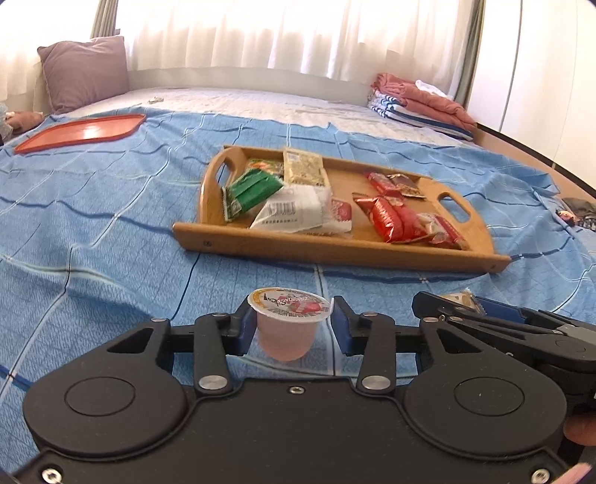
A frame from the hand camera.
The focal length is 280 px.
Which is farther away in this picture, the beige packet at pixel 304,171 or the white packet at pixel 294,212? beige packet
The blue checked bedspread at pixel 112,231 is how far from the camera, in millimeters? 232
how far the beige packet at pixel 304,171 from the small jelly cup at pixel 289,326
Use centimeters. 28.9
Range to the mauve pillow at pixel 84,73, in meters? 0.879
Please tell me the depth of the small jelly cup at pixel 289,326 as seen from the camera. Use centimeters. 12.8
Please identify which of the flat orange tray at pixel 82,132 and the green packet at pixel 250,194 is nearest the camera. green packet
